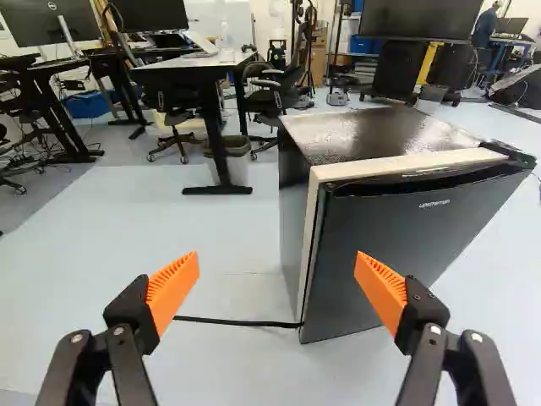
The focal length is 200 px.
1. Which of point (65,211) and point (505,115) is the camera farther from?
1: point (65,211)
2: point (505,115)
2: point (505,115)
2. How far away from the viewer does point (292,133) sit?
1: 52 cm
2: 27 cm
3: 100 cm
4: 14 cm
1: 52 cm
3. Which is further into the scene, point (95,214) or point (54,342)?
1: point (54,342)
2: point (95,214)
2: point (95,214)
